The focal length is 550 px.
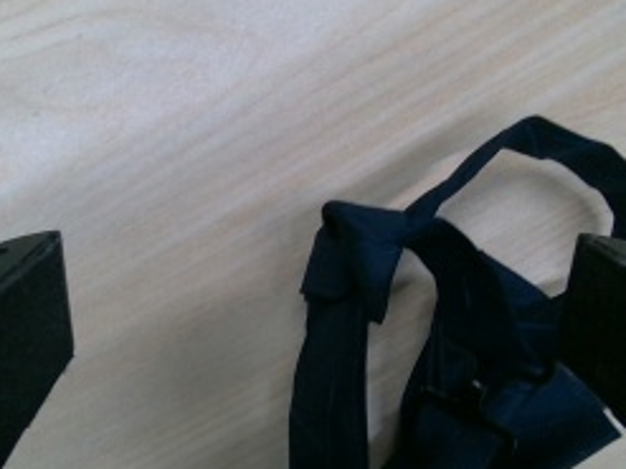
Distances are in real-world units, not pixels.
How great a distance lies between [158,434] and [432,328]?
0.068m

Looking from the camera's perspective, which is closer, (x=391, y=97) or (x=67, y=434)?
(x=67, y=434)

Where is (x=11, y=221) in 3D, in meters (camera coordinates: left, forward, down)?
(0.071, 0.124, -0.003)

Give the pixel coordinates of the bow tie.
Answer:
(401, 371)

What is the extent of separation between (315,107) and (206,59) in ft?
0.096

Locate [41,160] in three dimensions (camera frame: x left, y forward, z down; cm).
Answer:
(6.4, 12.7, -1.7)

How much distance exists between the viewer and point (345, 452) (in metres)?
0.118

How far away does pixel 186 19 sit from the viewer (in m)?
0.136

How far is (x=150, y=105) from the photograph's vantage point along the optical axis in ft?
0.433

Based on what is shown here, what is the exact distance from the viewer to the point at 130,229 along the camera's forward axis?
128mm

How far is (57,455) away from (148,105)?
85mm

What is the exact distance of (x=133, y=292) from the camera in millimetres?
127

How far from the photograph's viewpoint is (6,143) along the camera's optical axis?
12.6cm

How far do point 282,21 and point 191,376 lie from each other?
90 millimetres

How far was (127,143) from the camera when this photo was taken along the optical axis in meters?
0.130

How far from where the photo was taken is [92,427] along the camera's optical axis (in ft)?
0.400
